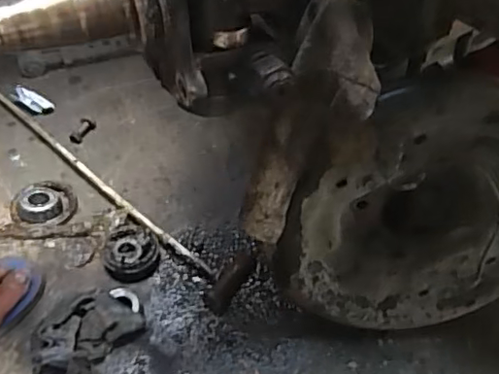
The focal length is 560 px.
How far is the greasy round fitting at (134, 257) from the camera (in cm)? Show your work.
Edge pixels: (131, 223), (131, 283)
Physical size: about 8.1 cm
Apparent size = 283 - 223 = 60 px
Distance from the camera = focal length * physical size / apparent size = 560 * 8.1 / 60 = 75.6 cm
